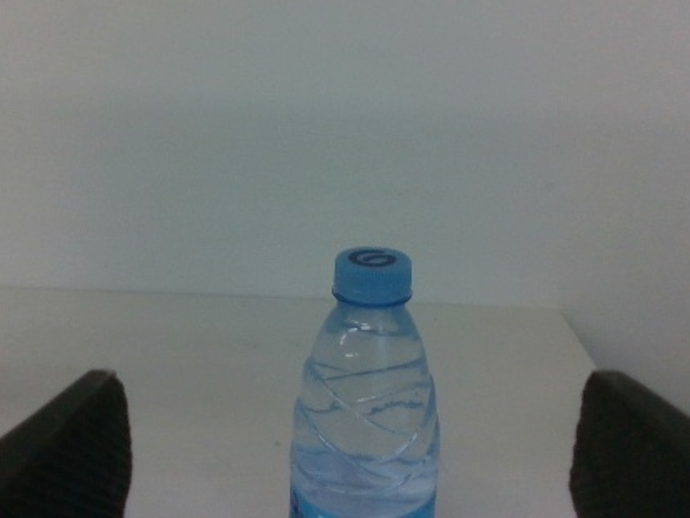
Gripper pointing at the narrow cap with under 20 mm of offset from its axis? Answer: no
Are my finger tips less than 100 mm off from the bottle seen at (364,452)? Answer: no
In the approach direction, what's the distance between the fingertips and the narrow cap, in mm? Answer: 173 mm
